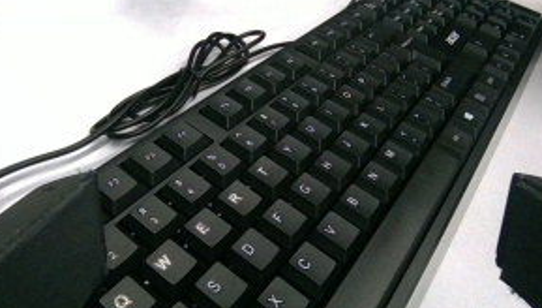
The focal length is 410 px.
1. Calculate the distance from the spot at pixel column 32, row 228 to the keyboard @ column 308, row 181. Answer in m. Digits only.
0.124
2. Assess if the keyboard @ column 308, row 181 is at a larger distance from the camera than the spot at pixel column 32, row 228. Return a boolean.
True
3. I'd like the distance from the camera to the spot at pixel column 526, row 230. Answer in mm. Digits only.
77
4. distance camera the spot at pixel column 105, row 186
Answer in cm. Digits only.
15.8
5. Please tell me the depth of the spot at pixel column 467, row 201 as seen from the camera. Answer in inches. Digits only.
8.2
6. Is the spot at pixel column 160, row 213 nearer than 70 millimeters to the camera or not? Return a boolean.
False
